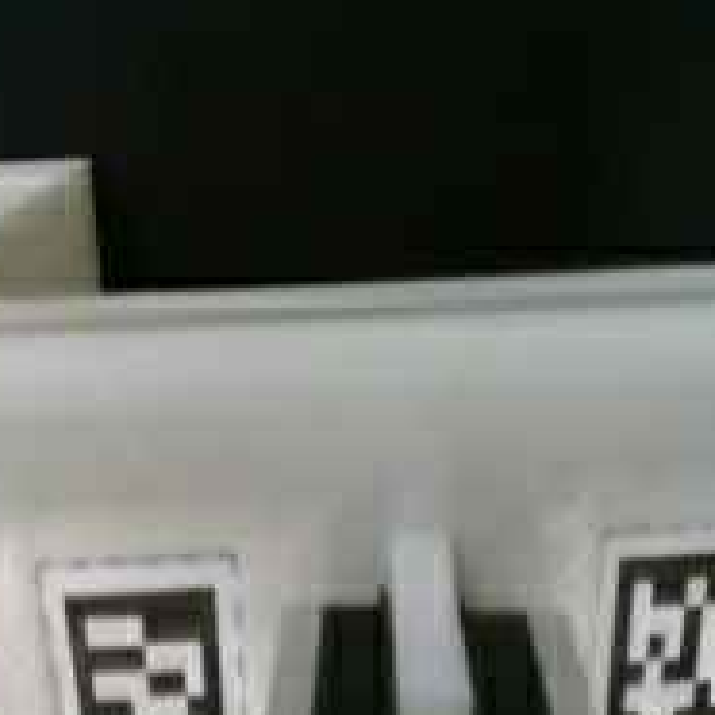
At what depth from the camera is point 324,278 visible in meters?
0.136

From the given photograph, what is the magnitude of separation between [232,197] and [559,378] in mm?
72

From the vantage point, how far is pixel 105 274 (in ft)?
0.440

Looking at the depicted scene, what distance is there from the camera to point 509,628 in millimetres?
106

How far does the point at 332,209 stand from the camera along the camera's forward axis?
134mm

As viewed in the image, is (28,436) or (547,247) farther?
(547,247)

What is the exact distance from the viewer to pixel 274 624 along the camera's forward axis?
113 mm

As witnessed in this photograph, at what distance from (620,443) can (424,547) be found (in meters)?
0.036

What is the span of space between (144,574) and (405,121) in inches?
2.88

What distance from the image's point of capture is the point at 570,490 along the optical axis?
10.7 cm

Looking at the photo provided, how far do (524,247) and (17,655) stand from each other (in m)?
0.112

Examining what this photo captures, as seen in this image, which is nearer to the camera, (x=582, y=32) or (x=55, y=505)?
(x=55, y=505)

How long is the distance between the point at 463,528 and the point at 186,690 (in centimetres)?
5.4

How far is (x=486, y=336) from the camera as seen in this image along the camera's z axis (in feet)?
0.330

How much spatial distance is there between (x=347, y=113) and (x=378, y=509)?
0.051 metres

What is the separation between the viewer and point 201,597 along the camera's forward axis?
4.40 inches

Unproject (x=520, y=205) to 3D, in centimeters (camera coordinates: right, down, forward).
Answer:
(3.7, -1.9, 13.5)

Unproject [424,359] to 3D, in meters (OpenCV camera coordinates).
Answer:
(0.011, 0.000, 0.101)

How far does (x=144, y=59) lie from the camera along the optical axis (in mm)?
127

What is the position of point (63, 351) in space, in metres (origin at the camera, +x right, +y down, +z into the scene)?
(-0.048, -0.001, 0.101)
